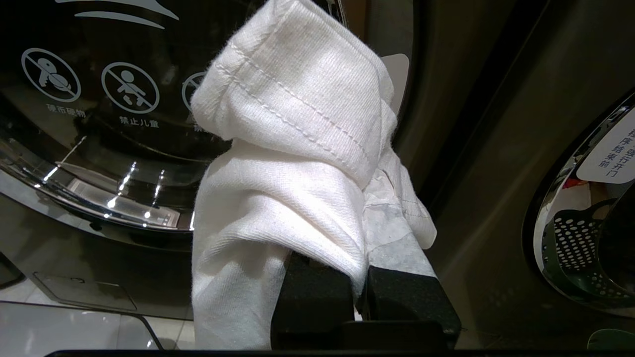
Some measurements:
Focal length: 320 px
Please tell me whether the spot at pixel x=139, y=65 or the spot at pixel x=510, y=211 is farther from the camera.
=> The spot at pixel x=510, y=211
I'd like the distance from the camera to the spot at pixel x=67, y=159.
=> 0.380 m
Measured from the camera, is the spot at pixel x=572, y=328 farther than the spot at pixel x=122, y=23? Return a boolean.
=> True
What depth does the camera see the spot at pixel x=448, y=183 at?
=> 0.405 m
